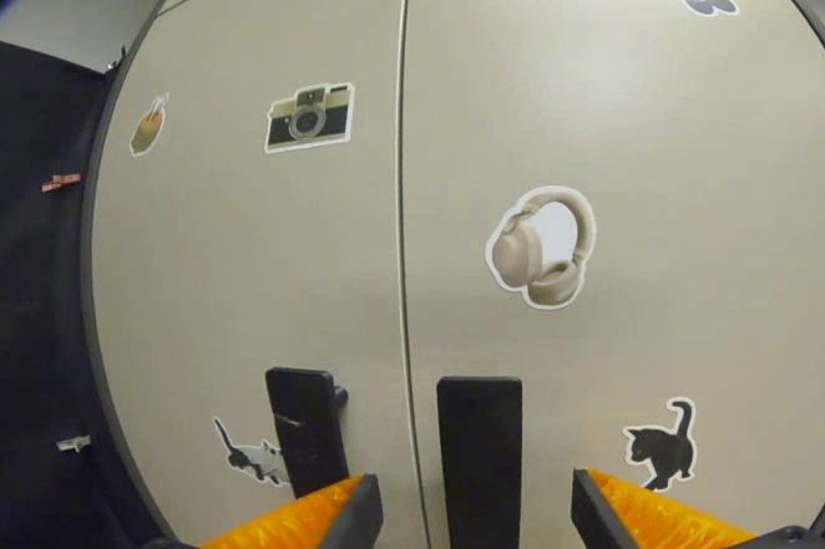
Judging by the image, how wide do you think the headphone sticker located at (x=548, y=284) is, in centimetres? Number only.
3.9
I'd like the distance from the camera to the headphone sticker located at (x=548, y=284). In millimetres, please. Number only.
153
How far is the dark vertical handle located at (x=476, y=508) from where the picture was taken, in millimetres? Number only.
144
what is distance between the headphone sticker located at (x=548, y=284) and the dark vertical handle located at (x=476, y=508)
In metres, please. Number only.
0.109
